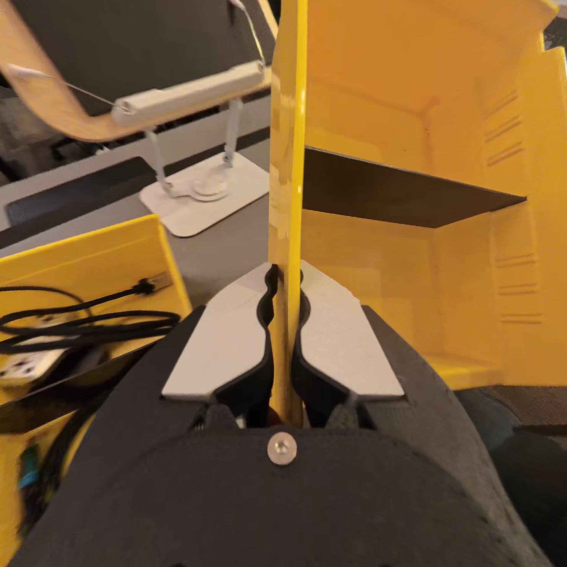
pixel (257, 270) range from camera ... 116 mm.
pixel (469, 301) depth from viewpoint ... 220 mm.
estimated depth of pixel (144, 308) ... 325 mm.
